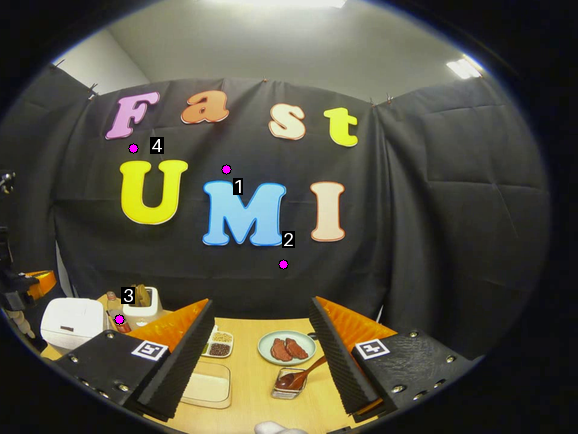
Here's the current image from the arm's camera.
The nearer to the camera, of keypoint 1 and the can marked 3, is the can marked 3.
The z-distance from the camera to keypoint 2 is 83.7 cm.
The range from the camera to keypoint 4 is 64.0 cm.
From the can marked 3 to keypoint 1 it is 79.2 cm.
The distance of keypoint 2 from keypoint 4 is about 94.2 cm.
